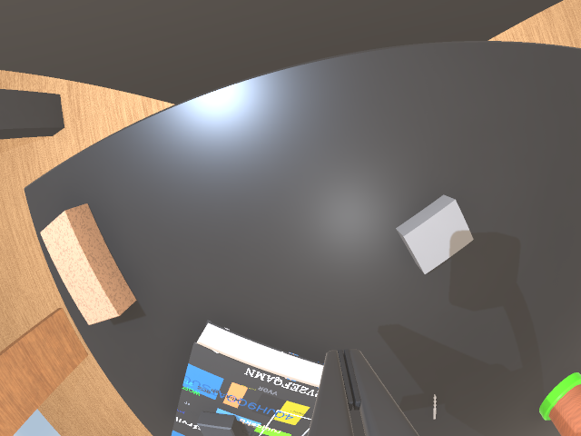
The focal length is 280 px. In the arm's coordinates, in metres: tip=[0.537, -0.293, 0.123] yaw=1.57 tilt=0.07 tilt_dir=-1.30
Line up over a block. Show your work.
Block: pixel (435, 233)
Spot straight below the gripper: (334, 280)
Offset right in the picture ≈ 0.066 m
Offset up in the picture ≈ 0.043 m
Picture right, in the arm's axes = (cos(yaw), sin(yaw)) = (cos(1.57), sin(1.57)) = (0.001, 1.000)
Picture up, in the arm's axes = (-sin(yaw), cos(yaw)) = (-1.000, 0.001)
Move = offset right × picture right + offset up × picture up = 0.066 × (0.001, 1.000) + 0.043 × (-1.000, 0.001) = (-0.043, 0.066) m
Goal = tip + move = (0.537, -0.293) + (-0.043, 0.066) = (0.494, -0.227) m
Distance to move = √((-0.043)² + 0.066²) = 0.079 m
Already lined up (within 0.02 m)? 0.079 ≥ 0.02, so no
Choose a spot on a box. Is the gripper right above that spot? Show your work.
Box: pixel (86, 265)
Spot straight below the gripper: (334, 280)
Offset right in the picture ≈ -0.201 m
Offset up in the picture ≈ 0.013 m
Picture right, in the arm's axes = (cos(yaw), sin(yaw)) = (cos(1.57), sin(1.57)) = (0.001, 1.000)
Picture up, in the arm's axes = (-sin(yaw), cos(yaw)) = (-1.000, 0.001)
Move = offset right × picture right + offset up × picture up = -0.201 × (0.001, 1.000) + 0.013 × (-1.000, 0.001) = (-0.013, -0.201) m
Goal = tip + move = (0.537, -0.293) + (-0.013, -0.201) = (0.524, -0.494) m
Distance to move = √((-0.013)² + (-0.201)²) = 0.201 m
Lined up (within 0.02 m)? 0.201 ≥ 0.02, so no
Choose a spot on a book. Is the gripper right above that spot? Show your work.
Book: pixel (247, 385)
Spot straight below the gripper: (334, 280)
Offset right in the picture ≈ -0.067 m
Offset up in the picture ≈ -0.086 m
Picture right, in the arm's axes = (cos(yaw), sin(yaw)) = (cos(1.57), sin(1.57)) = (0.001, 1.000)
Picture up, in the arm's axes = (-sin(yaw), cos(yaw)) = (-1.000, 0.001)
Move = offset right × picture right + offset up × picture up = -0.067 × (0.001, 1.000) + (-0.086) × (-1.000, 0.001) = (0.086, -0.067) m
Goal = tip + move = (0.537, -0.293) + (0.086, -0.067) = (0.623, -0.360) m
Distance to move = √(0.086² + (-0.067)²) = 0.109 m
Lined up (within 0.02 m)? 0.109 ≥ 0.02, so no
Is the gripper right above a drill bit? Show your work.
Drill bit: pixel (434, 409)
Spot straight below the gripper: (334, 280)
Offset right in the picture ≈ 0.126 m
Offset up in the picture ≈ -0.171 m
Picture right, in the arm's axes = (cos(yaw), sin(yaw)) = (cos(1.57), sin(1.57)) = (0.001, 1.000)
Picture up, in the arm's axes = (-sin(yaw), cos(yaw)) = (-1.000, 0.001)
Move = offset right × picture right + offset up × picture up = 0.126 × (0.001, 1.000) + (-0.171) × (-1.000, 0.001) = (0.171, 0.126) m
Goal = tip + move = (0.537, -0.293) + (0.171, 0.126) = (0.708, -0.167) m
Distance to move = √(0.171² + 0.126²) = 0.212 m
Lined up (within 0.02 m)? 0.212 ≥ 0.02, so no
